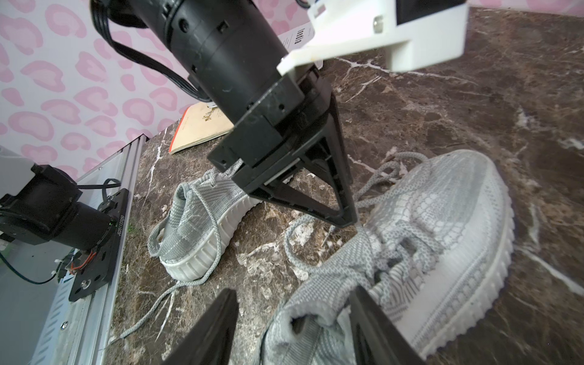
### How far is the shoe seen at (211,204) in front of your fingers, counting only the gripper's forward direction? (in cm)
13.9 centimeters forward.

### By how much should the gripper move forward to bring its tips level with the yellow booklet seen at (205,123)? (in cm)
Around 39.7 centimeters forward.

### Can you see if the yellow booklet seen at (205,123) is left of the fingertips? Write 1 for yes and 0 for no.
1

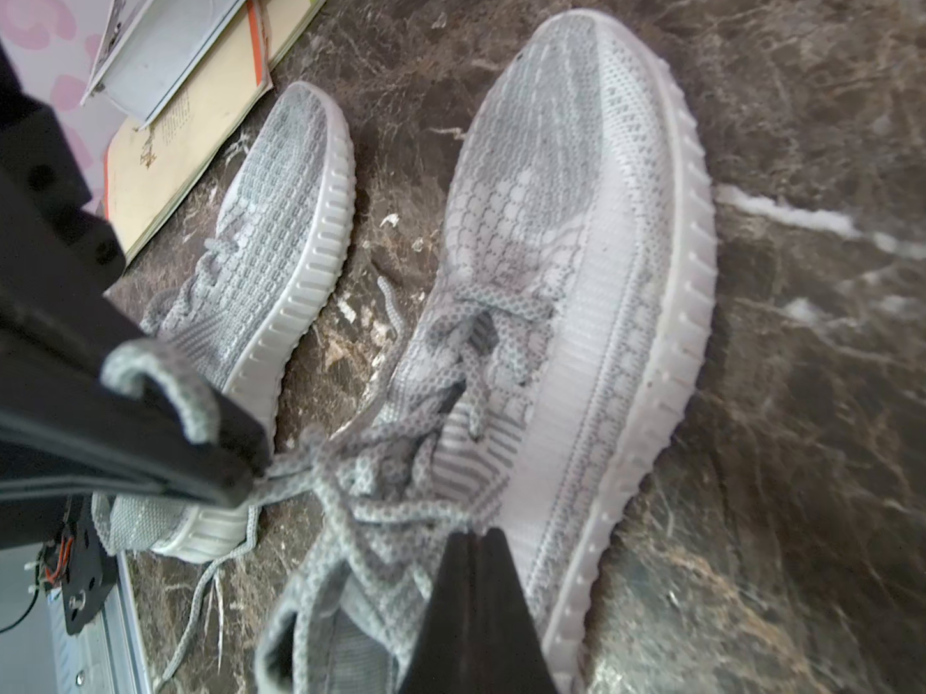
### How far is the shoe seen at (521,418) in front of your fingers, counting only the gripper's forward direction? (in cm)
3.1 centimeters forward.

### By how much should the gripper move forward to bring its tips level with the ribbed sole seen at (674,360)? (in cm)
Around 3.8 centimeters forward.

### Can you see if the ribbed sole seen at (674,360) is left of the fingertips? Write 1 for yes and 0 for no.
0

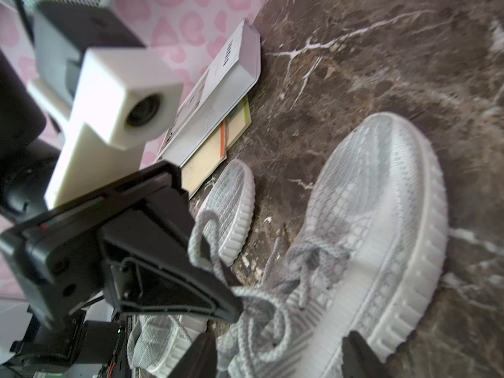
### How far is the shoe seen at (355,279) in front of your fingers, counting only the gripper's forward direction? (in cm)
4.6 centimeters forward.

### Can you see if the shoe seen at (355,279) is left of the fingertips? Write 1 for yes and 0 for no.
0

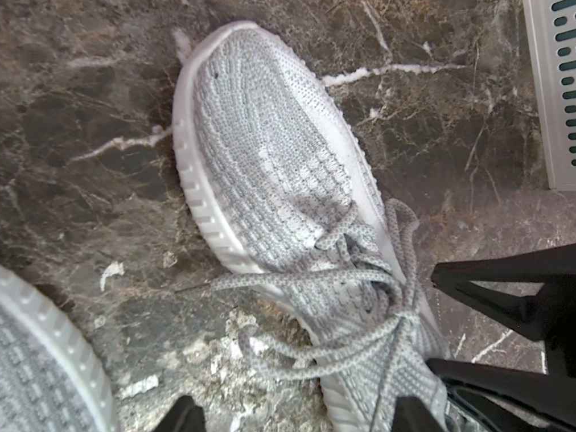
### How far is the shoe seen at (297,225) in front of your fingers, counting only the gripper's forward direction? (in cm)
8.4 centimeters forward.

